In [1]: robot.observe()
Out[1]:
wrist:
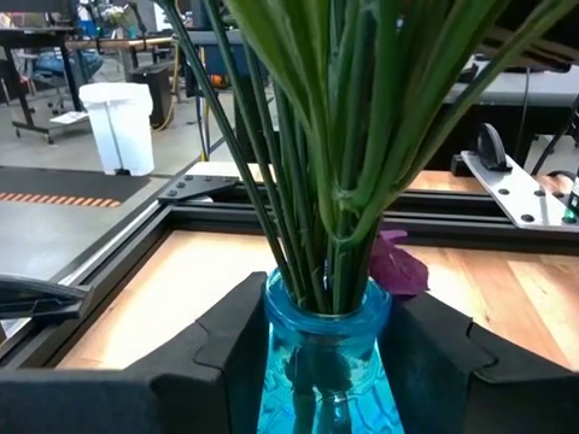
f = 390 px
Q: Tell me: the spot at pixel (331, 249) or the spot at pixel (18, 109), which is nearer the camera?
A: the spot at pixel (331, 249)
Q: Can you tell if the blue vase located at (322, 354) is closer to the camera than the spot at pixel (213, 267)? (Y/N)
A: Y
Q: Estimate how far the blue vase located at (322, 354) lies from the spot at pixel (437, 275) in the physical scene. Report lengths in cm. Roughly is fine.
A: 21 centimetres
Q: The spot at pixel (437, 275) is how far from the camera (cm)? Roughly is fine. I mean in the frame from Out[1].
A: 28 centimetres
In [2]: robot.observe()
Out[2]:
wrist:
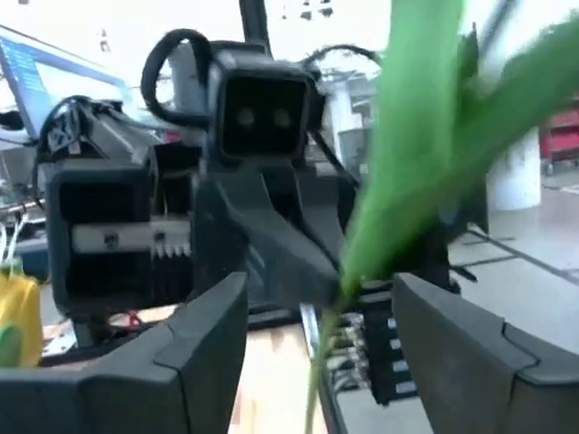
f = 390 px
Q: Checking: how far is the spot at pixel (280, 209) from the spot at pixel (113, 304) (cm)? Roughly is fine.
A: 9 centimetres
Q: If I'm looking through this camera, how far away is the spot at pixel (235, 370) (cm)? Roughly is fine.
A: 9 centimetres
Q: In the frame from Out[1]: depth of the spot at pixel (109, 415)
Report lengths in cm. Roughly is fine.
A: 4 centimetres
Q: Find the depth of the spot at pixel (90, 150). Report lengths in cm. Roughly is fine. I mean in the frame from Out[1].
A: 322 centimetres
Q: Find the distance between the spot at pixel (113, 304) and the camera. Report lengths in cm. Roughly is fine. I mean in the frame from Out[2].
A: 17 centimetres
